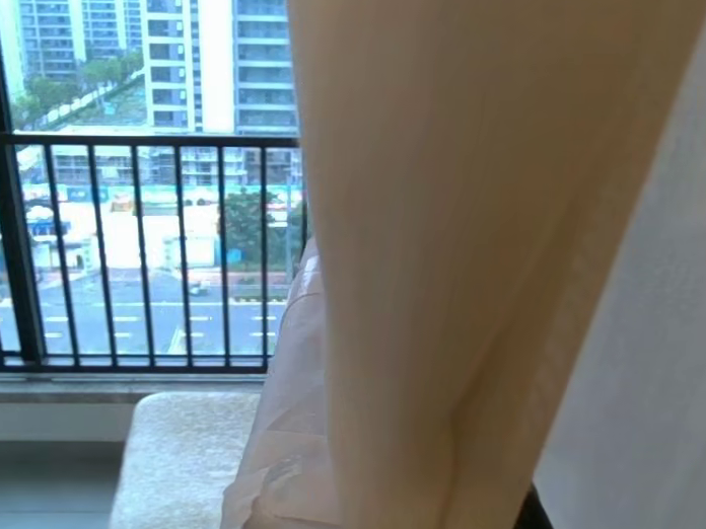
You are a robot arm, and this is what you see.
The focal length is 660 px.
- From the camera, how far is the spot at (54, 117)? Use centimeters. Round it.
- 183 cm
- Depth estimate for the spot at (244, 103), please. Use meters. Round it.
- 1.85 m
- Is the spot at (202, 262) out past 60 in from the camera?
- Yes
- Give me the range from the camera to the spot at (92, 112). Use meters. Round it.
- 1.83 m
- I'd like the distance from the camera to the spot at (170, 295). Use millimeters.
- 2078 mm
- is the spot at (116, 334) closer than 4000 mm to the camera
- Yes
